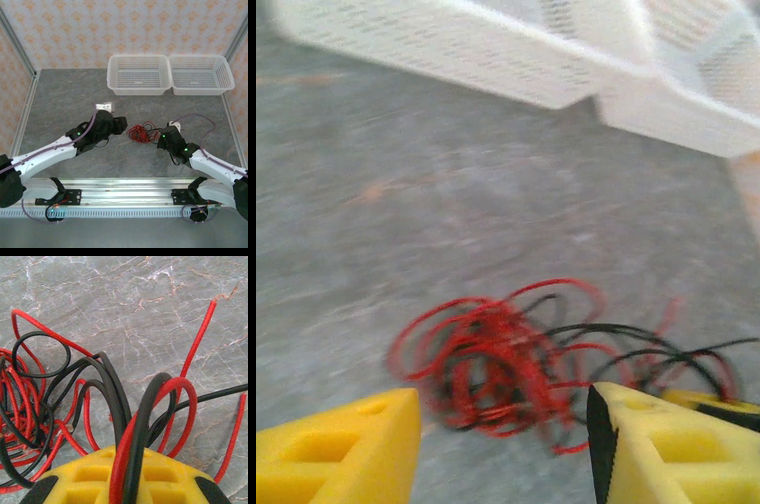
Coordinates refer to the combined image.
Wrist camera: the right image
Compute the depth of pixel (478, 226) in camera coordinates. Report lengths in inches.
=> Approx. 13.5 inches
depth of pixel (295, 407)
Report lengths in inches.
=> Approx. 8.9 inches
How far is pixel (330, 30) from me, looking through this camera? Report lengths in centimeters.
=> Approx. 29.6 centimeters
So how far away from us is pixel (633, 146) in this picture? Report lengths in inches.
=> Approx. 20.4 inches
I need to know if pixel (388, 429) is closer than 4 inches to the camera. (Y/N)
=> Y
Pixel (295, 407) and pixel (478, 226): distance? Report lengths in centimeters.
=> Approx. 18.5 centimeters
